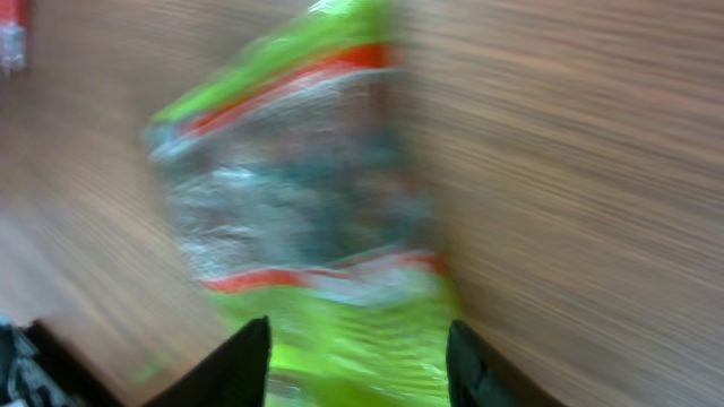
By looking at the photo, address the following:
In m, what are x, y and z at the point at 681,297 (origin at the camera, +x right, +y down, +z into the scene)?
(0.097, 0.028, 0.108)

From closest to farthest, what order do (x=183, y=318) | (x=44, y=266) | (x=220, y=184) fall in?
(x=220, y=184) → (x=183, y=318) → (x=44, y=266)

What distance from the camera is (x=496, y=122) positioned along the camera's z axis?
0.398 ft

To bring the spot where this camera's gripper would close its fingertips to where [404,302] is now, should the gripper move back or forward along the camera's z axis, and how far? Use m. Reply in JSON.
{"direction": "forward", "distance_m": 0.045}

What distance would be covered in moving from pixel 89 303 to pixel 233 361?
0.342 metres

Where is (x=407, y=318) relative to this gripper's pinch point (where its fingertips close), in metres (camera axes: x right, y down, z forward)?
(0.019, 0.010, 0.046)

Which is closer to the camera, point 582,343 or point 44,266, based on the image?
point 582,343

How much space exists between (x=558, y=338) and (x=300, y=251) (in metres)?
0.102

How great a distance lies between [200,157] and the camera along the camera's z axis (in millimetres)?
166

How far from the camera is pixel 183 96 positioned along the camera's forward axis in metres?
0.193

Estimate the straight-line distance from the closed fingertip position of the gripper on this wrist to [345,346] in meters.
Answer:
0.070

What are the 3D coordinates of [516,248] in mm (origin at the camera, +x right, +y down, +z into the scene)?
(56, 16, 129)

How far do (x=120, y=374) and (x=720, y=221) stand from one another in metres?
0.425

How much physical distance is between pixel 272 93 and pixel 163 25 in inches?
3.63

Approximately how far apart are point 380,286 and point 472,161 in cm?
5.8

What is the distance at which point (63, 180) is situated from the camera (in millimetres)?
287

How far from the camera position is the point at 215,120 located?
0.159 m

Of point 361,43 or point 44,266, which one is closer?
point 361,43

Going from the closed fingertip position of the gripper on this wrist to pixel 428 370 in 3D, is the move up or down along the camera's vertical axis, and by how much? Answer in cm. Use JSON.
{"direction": "down", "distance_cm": 3.1}

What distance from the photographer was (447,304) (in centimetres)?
14.1

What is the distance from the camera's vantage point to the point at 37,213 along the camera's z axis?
12.99 inches

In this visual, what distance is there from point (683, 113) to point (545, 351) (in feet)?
0.288

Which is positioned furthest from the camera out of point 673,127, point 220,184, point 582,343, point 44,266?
point 44,266

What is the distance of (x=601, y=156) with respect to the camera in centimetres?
10.9

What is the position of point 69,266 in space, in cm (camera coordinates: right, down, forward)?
(-26.0, 5.7, 32.7)

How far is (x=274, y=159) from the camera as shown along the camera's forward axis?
0.150 meters
